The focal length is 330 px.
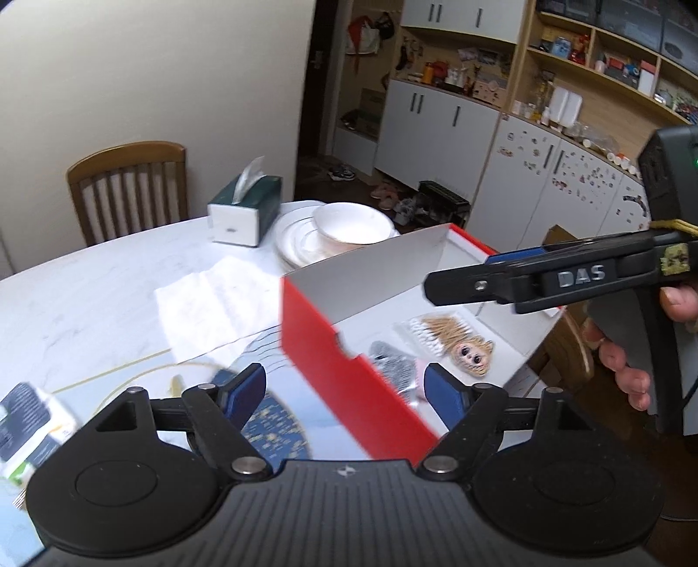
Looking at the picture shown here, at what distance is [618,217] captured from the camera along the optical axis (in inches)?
48.03

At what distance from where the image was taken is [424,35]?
1.938 m

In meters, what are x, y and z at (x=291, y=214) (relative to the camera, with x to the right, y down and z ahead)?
(-0.088, -0.124, 0.518)

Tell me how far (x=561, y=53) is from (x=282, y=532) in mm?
2255

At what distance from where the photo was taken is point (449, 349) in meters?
0.398

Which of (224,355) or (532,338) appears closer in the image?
(224,355)

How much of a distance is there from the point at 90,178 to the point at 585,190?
7.305ft

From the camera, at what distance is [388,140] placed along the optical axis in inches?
94.93

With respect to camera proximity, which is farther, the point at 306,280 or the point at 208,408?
the point at 306,280

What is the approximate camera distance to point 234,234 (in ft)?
1.679

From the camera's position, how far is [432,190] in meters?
2.063

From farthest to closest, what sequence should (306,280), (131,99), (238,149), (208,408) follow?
(238,149), (131,99), (306,280), (208,408)

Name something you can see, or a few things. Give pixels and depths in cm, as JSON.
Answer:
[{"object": "red box", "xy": [349, 384], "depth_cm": 27.4}]

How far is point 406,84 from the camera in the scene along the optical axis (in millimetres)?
2080

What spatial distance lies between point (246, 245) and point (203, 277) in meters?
0.107

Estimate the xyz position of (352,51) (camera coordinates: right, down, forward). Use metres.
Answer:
(0.064, -2.164, 2.375)

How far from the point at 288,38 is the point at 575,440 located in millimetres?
1355

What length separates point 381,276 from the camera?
1.392 ft
